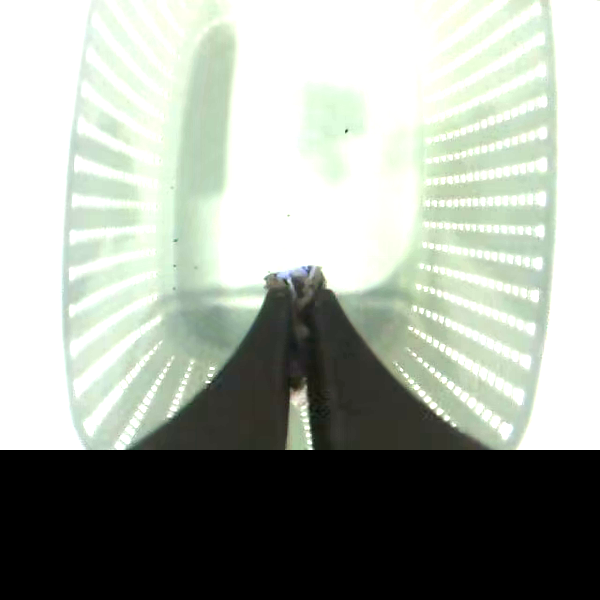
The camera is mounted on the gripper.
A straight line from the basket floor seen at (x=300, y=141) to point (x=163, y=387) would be 131 millimeters long.
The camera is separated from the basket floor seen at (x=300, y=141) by 239 millimeters.
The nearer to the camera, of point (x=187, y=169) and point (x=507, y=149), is point (x=507, y=149).
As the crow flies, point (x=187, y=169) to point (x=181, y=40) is 63 millimeters.
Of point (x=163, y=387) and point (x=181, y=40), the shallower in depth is point (x=163, y=387).
